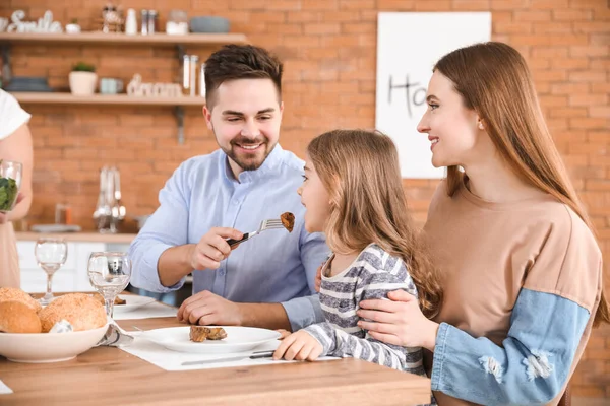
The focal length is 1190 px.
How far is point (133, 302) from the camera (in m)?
2.482
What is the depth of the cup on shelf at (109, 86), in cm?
482.8
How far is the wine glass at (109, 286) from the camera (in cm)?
205.3
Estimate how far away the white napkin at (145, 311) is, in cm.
240.6
